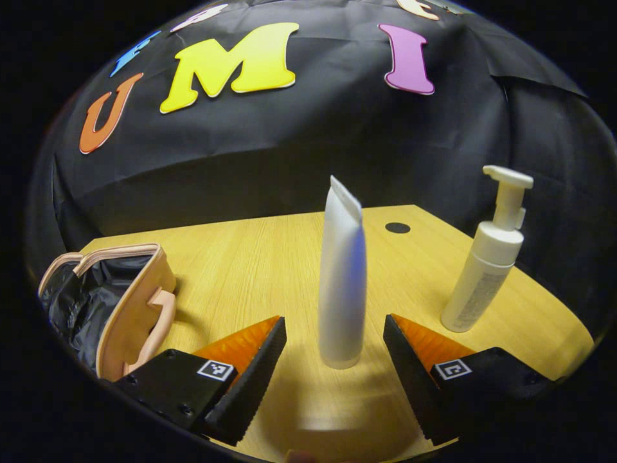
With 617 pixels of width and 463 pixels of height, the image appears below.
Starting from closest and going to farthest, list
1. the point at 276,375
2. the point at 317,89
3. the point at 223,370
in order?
the point at 223,370 < the point at 276,375 < the point at 317,89

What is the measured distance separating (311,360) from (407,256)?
21.7cm

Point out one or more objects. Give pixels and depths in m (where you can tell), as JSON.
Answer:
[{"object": "white pump bottle", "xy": [485, 271], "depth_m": 0.104}, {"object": "suitcase", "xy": [116, 302]}, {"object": "white tube", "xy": [342, 283], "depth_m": 0.100}]

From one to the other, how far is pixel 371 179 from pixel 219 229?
1.219ft

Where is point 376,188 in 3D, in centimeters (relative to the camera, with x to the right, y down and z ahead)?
(16.1, -11.9, 45.7)

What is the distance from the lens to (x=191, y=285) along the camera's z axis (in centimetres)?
25.4

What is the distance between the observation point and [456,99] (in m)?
0.331

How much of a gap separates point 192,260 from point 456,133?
2.295 ft

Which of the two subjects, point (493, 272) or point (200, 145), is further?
point (200, 145)

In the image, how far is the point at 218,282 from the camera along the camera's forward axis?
10.17 inches

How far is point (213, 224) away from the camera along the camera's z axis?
1.506 ft

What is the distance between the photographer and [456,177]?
446mm

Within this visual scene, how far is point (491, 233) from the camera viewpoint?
0.098m

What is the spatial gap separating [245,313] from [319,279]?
0.104m

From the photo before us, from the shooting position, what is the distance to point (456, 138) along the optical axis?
39.0 cm

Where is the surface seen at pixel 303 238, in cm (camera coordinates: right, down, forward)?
(-0.9, 1.4, 36.3)

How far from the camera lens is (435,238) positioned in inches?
12.61

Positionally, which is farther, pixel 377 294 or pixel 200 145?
pixel 200 145
